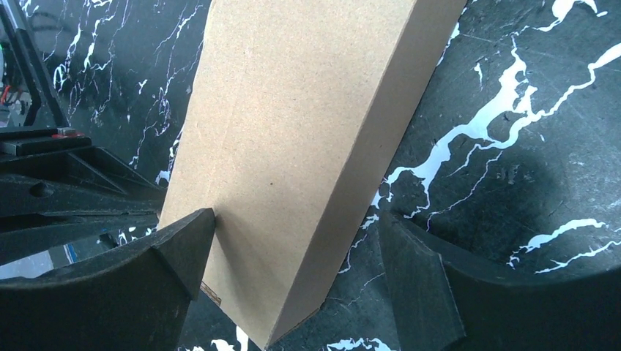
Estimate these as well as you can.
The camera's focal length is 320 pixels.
Operator: Give the horizontal offset in the image from the fingertips to the box at pixel (315, 67). In mm, please. A rough figure will do. Just the number. Positive means right.
Robot: +10
Operator: Quick check: fingertips to the box at pixel (315, 67), along the approach axis, how far? In mm, please. A rough figure will do. Just the number.
Robot: 23
